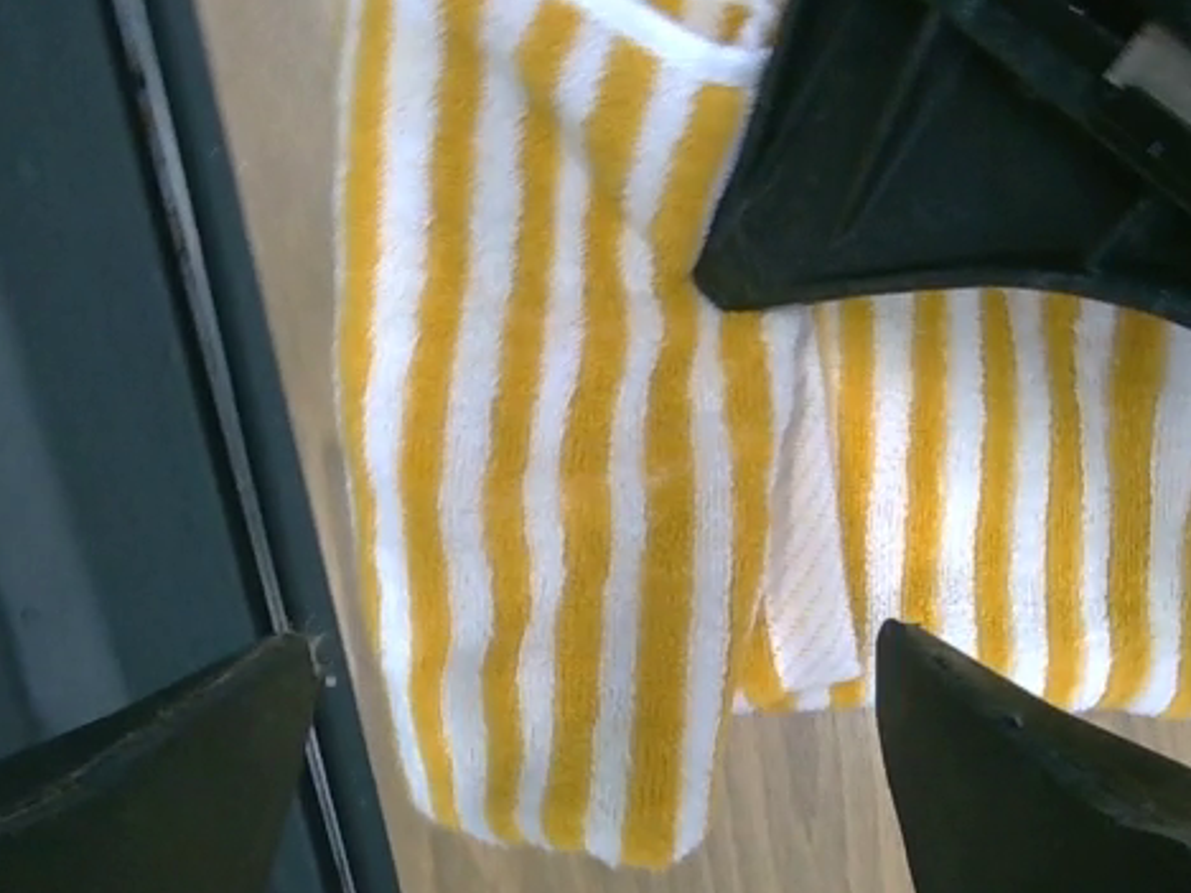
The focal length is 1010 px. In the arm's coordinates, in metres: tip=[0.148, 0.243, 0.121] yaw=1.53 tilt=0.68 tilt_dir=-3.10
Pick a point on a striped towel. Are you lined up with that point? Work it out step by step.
Striped towel: at (647, 512)
Going straight down, the gripper lands at: (624, 549)
Error right in the image ~ 0.005 m
Error up in the image ~ 0.008 m
Image right, in the arm's axes = (cos(yaw), sin(yaw)) = (cos(1.53), sin(1.53)) = (0.041, 0.999)
Image up, in the arm's axes = (-sin(yaw), cos(yaw)) = (-0.999, 0.041)
Move = error right * image right + error up * image up = 0.005 * (0.041, 0.999) + 0.008 * (-0.999, 0.041) = (-0.008, 0.005) m
New position = tip + move = (0.148, 0.243) + (-0.008, 0.005) = (0.140, 0.248) m
Length of the move = sqrt((-0.008)**2 + 0.005**2) = 0.009 m
Lined up (within 0.02 m)? 0.009 < 0.02, so yes
